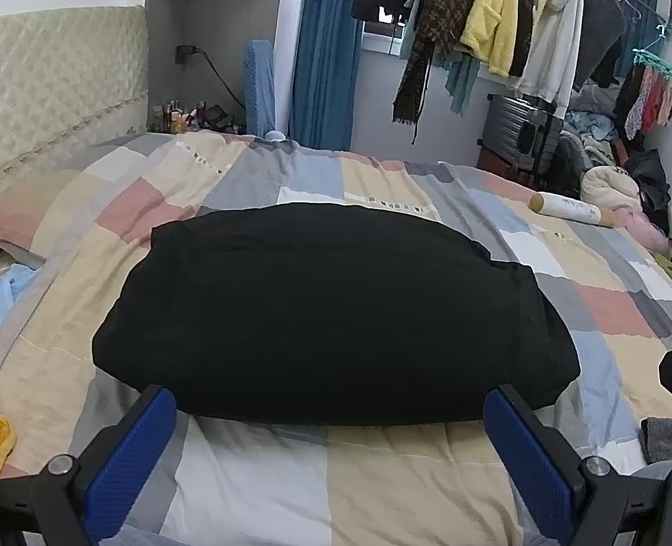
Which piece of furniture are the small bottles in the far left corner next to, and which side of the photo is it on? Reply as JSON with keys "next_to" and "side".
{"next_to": "the bed's padded headboard", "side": "left"}

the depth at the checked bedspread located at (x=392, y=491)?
approx. 33.7 centimetres

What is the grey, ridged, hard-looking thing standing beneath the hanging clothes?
It looks like a hard-shell suitcase.

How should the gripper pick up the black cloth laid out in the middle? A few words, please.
Pinch an edge, then lift gently.

